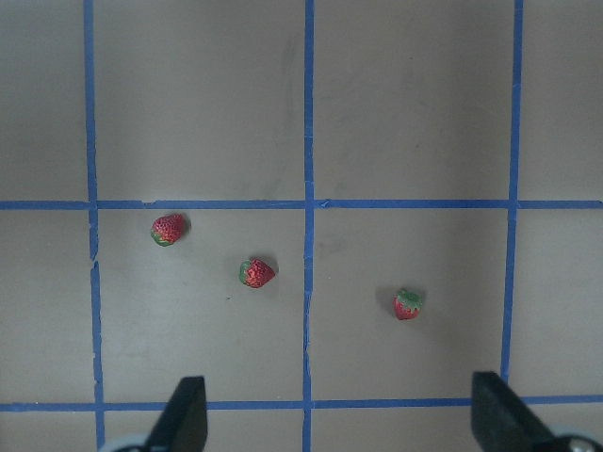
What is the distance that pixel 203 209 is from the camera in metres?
0.495

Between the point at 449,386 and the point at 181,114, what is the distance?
17.50 inches

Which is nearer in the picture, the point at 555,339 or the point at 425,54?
the point at 425,54

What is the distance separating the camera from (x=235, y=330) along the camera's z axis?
0.508m

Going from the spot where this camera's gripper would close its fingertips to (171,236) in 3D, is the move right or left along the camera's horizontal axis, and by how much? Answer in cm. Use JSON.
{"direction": "left", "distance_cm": 15.3}

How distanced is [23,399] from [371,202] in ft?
1.523

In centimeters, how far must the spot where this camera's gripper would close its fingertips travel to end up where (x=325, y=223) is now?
34.7

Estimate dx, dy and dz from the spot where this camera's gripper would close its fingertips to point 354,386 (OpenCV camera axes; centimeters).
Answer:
(4.9, 13.1, 35.8)

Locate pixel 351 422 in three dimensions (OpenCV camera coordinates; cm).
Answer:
(5.9, 23.3, 52.2)

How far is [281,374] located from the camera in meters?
0.514

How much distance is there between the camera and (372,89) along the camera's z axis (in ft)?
1.605

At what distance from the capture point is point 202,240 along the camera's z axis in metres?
0.498

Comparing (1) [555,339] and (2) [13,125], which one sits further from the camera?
(1) [555,339]

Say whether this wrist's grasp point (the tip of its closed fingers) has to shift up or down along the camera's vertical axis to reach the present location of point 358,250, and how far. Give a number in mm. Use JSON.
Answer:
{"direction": "up", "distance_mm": 31}

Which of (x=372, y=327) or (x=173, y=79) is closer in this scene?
(x=173, y=79)

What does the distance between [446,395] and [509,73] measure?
15.03 inches

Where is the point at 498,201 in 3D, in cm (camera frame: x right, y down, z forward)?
(22.6, -3.1, 50.5)

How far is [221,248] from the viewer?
500 mm

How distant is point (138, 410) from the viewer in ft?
1.673

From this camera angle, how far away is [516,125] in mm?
498

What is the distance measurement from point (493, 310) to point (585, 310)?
0.368ft

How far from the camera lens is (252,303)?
506 millimetres

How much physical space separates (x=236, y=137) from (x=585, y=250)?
1.403ft

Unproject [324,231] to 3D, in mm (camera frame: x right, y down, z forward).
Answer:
(25, 4, 502)

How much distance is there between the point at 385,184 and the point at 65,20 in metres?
0.395
